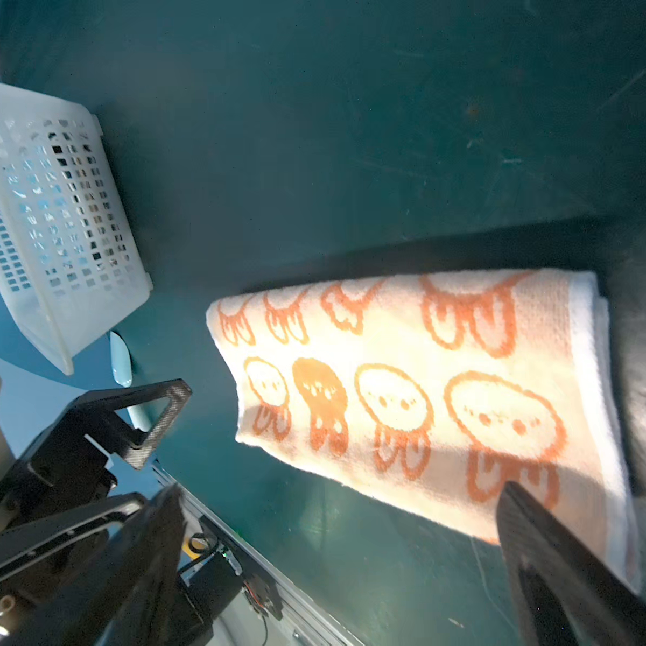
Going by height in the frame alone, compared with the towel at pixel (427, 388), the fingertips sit lower.
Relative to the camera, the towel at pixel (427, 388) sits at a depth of 0.171 m.
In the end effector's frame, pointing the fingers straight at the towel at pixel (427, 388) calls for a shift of 0.047 m to the right and 0.024 m down.
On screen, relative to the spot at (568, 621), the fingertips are higher.
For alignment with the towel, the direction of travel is right.
